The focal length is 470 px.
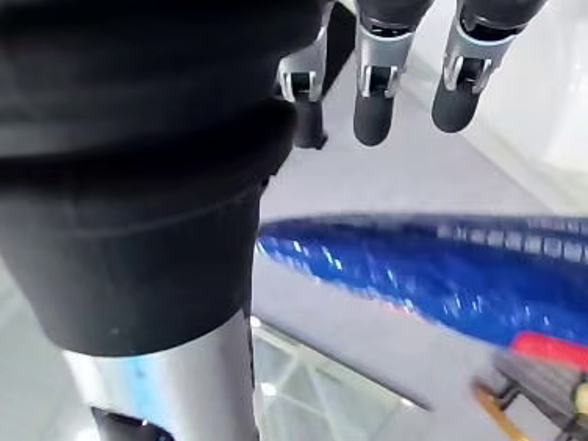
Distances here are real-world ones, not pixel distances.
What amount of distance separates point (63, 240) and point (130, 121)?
1.7cm

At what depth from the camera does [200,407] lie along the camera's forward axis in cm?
7.6

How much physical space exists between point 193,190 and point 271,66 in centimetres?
1.8

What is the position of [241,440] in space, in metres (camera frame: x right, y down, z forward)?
(-0.009, 0.040, 0.084)

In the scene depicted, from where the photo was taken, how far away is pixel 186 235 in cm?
6.1

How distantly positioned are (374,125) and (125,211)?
141mm

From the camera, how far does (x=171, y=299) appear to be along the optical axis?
0.065m

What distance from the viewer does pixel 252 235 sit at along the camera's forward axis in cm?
7.2

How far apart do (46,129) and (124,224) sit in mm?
12

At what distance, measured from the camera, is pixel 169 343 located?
69mm

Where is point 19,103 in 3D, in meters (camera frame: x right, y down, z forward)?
(-0.026, -0.011, 0.048)

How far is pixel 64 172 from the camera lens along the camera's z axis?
2.06 inches

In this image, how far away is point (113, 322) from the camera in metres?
0.064

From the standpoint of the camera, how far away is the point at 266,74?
58 mm

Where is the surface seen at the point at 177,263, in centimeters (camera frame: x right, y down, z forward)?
(-1.5, 0.6, 6.2)

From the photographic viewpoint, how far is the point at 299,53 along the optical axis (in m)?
0.148
